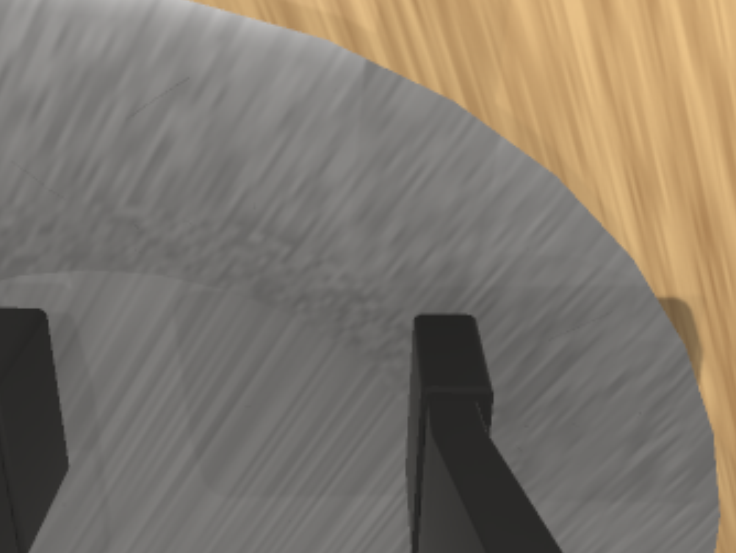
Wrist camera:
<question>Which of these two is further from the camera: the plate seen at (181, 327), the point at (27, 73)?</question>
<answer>plate seen at (181, 327)</answer>
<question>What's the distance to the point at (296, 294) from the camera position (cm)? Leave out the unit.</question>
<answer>11.2</answer>
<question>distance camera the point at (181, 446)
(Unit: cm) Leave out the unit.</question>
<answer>12.6</answer>
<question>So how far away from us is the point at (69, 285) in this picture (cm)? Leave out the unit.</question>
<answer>11.2</answer>
